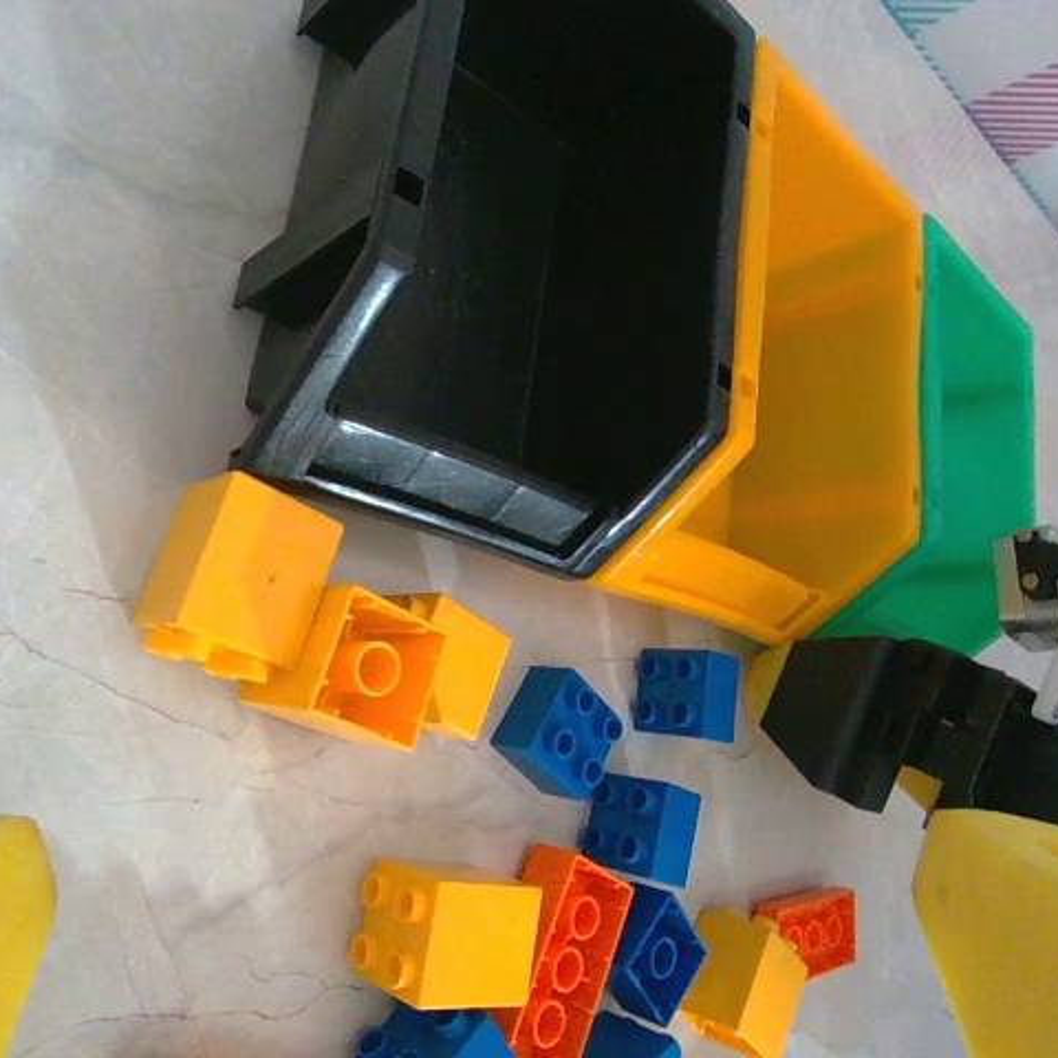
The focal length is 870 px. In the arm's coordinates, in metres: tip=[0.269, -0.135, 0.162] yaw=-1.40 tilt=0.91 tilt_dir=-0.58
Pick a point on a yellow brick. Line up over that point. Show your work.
Yellow brick: pixel (446, 942)
Spot straight below the gripper: (66, 763)
Gap right in the image ~ 0.088 m
Gap up in the image ~ -0.050 m
Image right, in the arm's axes = (cos(yaw), sin(yaw)) = (cos(-1.40), sin(-1.40)) = (0.170, -0.985)
Image up, in the arm's axes = (-sin(yaw), cos(yaw)) = (0.985, 0.170)
Move = gap right * image right + gap up * image up = 0.088 * (0.170, -0.985) + (-0.050) * (0.985, 0.170) = (-0.034, -0.095) m
Goal = tip + move = (0.269, -0.135) + (-0.034, -0.095) = (0.235, -0.230) m
Distance to move = sqrt((-0.034)**2 + (-0.095)**2) = 0.101 m
Already lined up (within 0.02 m)? 0.101 >= 0.02, so no
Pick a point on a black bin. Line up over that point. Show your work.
Black bin: pixel (494, 292)
Spot straight below the gripper: (66, 763)
Gap right in the image ~ 0.125 m
Gap up in the image ~ 0.150 m
Image right, in the arm's axes = (cos(yaw), sin(yaw)) = (cos(-1.40), sin(-1.40)) = (0.170, -0.985)
Image up, in the arm's axes = (-sin(yaw), cos(yaw)) = (0.985, 0.170)
Move = gap right * image right + gap up * image up = 0.125 * (0.170, -0.985) + 0.150 * (0.985, 0.170) = (0.169, -0.098) m
Goal = tip + move = (0.269, -0.135) + (0.169, -0.098) = (0.438, -0.233) m
Distance to move = sqrt(0.169**2 + (-0.098)**2) = 0.195 m
Already lined up (within 0.02 m)? 0.195 >= 0.02, so no
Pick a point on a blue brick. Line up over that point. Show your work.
Blue brick: pixel (558, 732)
Spot straight below the gripper: (66, 763)
Gap right in the image ~ 0.136 m
Gap up in the image ~ 0.002 m
Image right, in the arm's axes = (cos(yaw), sin(yaw)) = (cos(-1.40), sin(-1.40)) = (0.170, -0.985)
Image up, in the arm's axes = (-sin(yaw), cos(yaw)) = (0.985, 0.170)
Move = gap right * image right + gap up * image up = 0.136 * (0.170, -0.985) + 0.002 * (0.985, 0.170) = (0.025, -0.134) m
Goal = tip + move = (0.269, -0.135) + (0.025, -0.134) = (0.294, -0.269) m
Distance to move = sqrt(0.025**2 + (-0.134)**2) = 0.136 m
Already lined up (within 0.02 m)? 0.136 >= 0.02, so no
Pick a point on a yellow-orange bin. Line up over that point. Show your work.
Yellow-orange bin: pixel (799, 512)
Spot straight below the gripper: (66, 763)
Gap right in the image ~ 0.260 m
Gap up in the image ~ 0.084 m
Image right, in the arm's axes = (cos(yaw), sin(yaw)) = (cos(-1.40), sin(-1.40)) = (0.170, -0.985)
Image up, in the arm's axes = (-sin(yaw), cos(yaw)) = (0.985, 0.170)
Move = gap right * image right + gap up * image up = 0.260 * (0.170, -0.985) + 0.084 * (0.985, 0.170) = (0.127, -0.242) m
Goal = tip + move = (0.269, -0.135) + (0.127, -0.242) = (0.396, -0.377) m
Distance to move = sqrt(0.127**2 + (-0.242)**2) = 0.273 m
Already lined up (within 0.02 m)? 0.273 >= 0.02, so no
